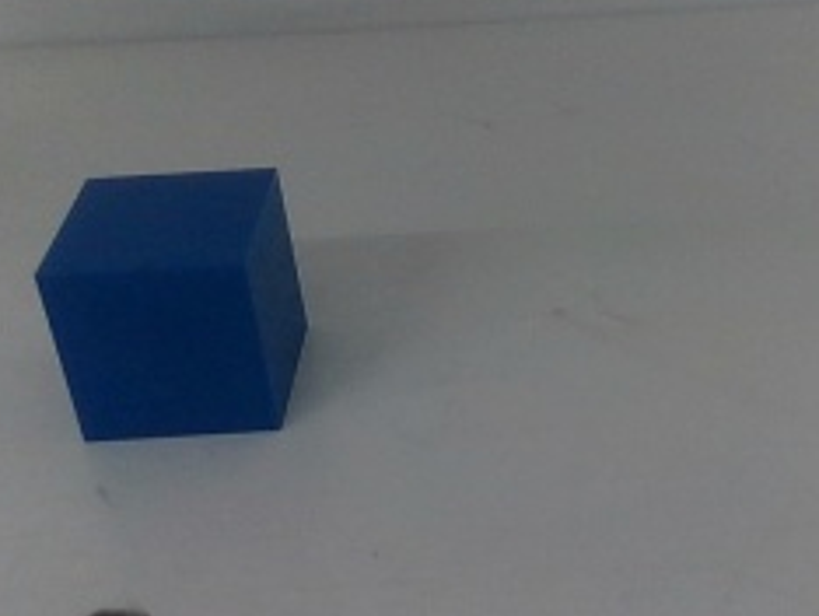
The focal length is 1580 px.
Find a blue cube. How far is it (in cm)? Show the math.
Location: (180, 299)
Edge pixels: (164, 177), (179, 436)
Size in pixels = sqrt((179 - 164)**2 + (436 - 177)**2) = 259 px
Real size ~ 6.7 cm
Depth = focal length * real size / size in pixels = 1580 * 6.7 / 259 = 40.9 cm
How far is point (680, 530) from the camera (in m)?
0.363
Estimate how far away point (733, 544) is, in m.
0.359
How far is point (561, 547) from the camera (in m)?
0.360
